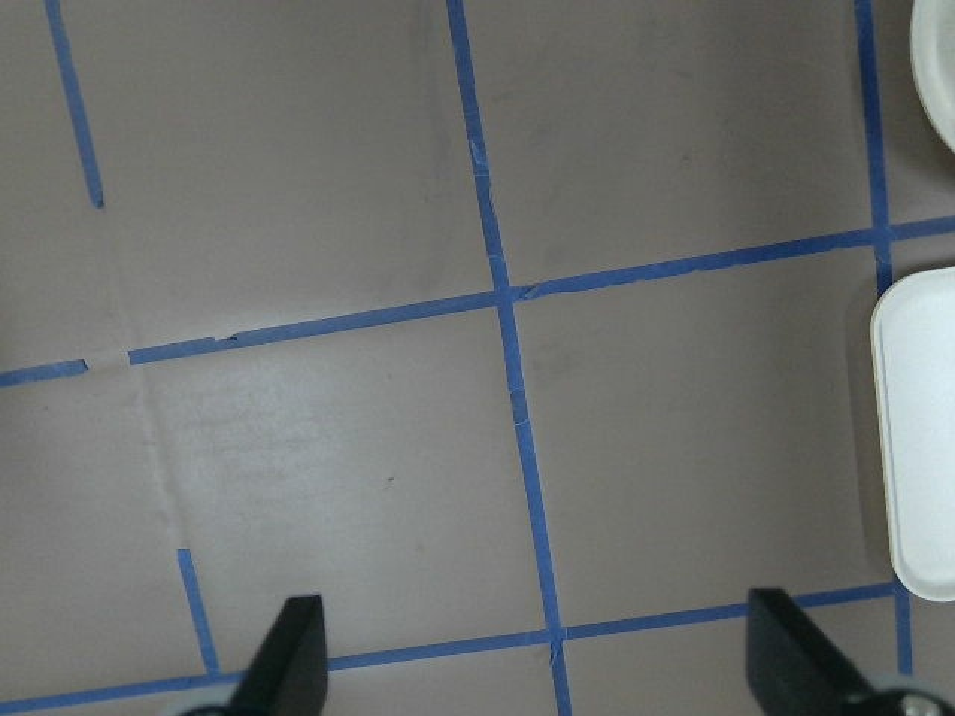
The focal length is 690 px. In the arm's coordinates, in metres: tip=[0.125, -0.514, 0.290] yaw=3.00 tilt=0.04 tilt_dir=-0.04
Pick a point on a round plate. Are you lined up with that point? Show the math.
Round plate: pixel (933, 88)
Spot straight below the gripper: (516, 394)
Offset right in the picture ~ 0.245 m
Offset up in the picture ~ 0.181 m
Picture right, in the arm's axes = (cos(yaw), sin(yaw)) = (cos(3.00), sin(3.00)) = (-0.990, 0.141)
Picture up, in the arm's axes = (-sin(yaw), cos(yaw)) = (-0.141, -0.990)
Move = offset right * picture right + offset up * picture up = 0.245 * (-0.990, 0.141) + 0.181 * (-0.141, -0.990) = (-0.268, -0.145) m
Target = tip + move = (0.125, -0.514) + (-0.268, -0.145) = (-0.143, -0.659) m
Length of the move = sqrt((-0.268)**2 + (-0.145)**2) = 0.305 m
Lined up (within 0.02 m)? 0.305 >= 0.02, so no
